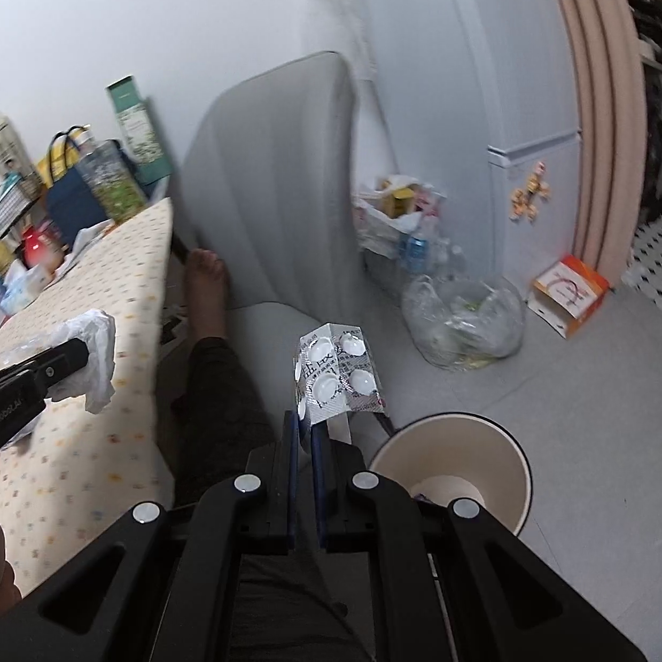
The silver blister pack is approximately 3.1 centimeters in width.
In camera coordinates, the round cream bin has a depth of 56.1 centimeters.
Out of the silver blister pack and the orange box, the one further from the camera is the orange box.
